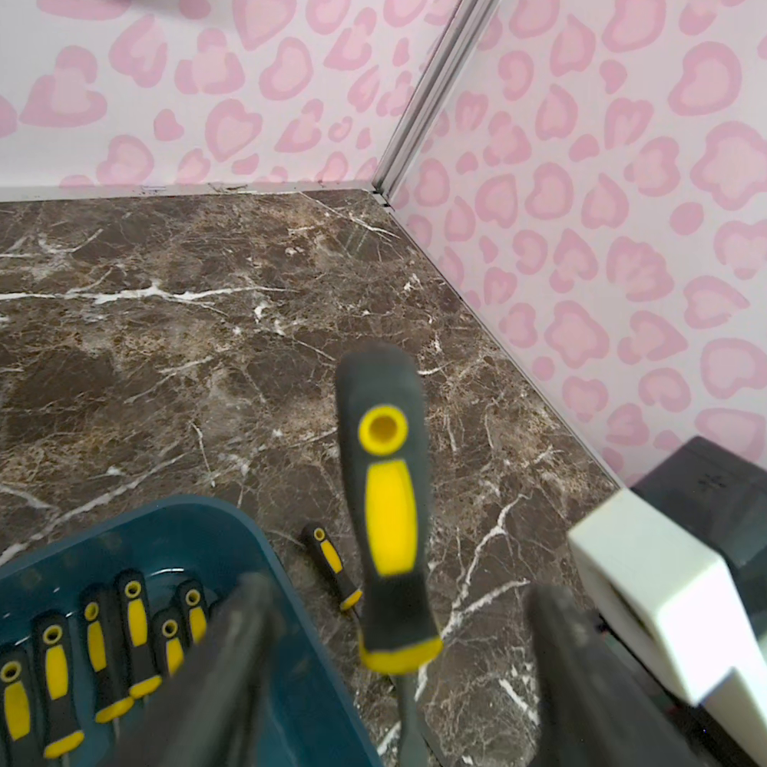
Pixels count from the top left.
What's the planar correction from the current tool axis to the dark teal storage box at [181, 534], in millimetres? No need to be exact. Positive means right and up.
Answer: [-132, -163]
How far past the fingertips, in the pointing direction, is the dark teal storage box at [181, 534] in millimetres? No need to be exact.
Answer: 163
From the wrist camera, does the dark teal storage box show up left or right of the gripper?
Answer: left
